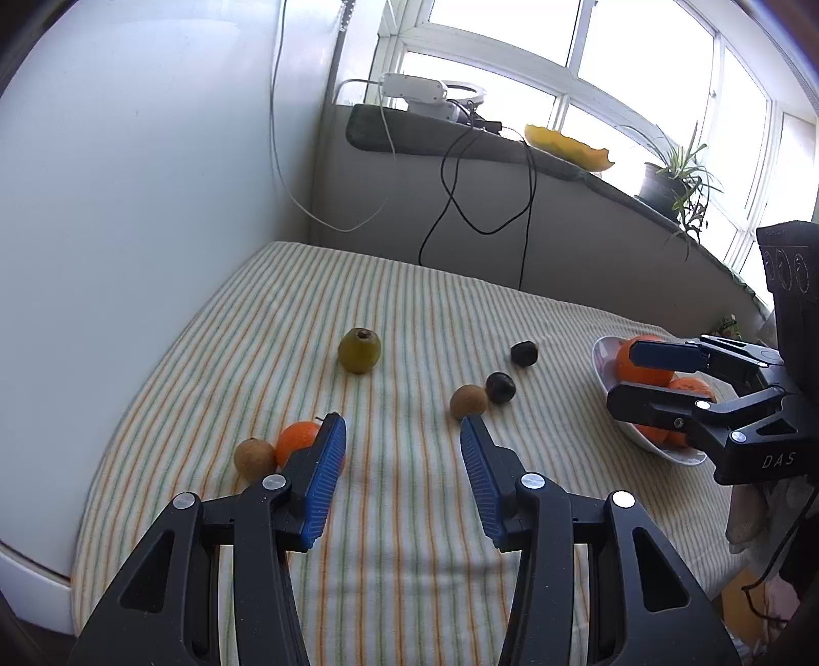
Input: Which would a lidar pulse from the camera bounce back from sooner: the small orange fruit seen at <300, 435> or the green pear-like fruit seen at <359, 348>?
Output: the small orange fruit
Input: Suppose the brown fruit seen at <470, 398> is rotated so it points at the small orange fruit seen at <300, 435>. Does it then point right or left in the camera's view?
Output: left
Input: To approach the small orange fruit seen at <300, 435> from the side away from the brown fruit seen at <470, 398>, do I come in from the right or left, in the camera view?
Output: left
